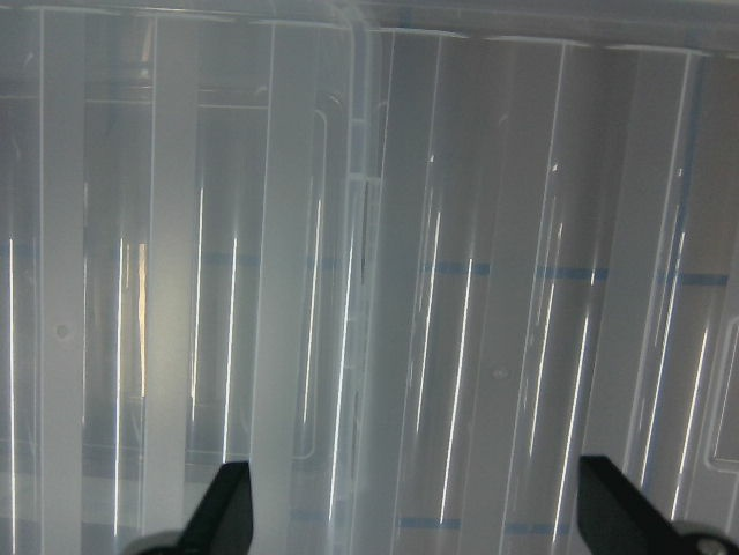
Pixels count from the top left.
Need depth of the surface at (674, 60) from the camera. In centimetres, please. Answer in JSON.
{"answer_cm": 43.9}

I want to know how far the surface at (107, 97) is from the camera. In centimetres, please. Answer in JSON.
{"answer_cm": 45.0}

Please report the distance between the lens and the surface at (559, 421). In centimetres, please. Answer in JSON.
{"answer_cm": 48.0}

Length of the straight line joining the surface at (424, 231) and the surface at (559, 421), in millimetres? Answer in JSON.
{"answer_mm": 209}

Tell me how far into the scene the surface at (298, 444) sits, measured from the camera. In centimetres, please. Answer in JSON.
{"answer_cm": 48.6}

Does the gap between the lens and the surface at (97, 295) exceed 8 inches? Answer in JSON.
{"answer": true}

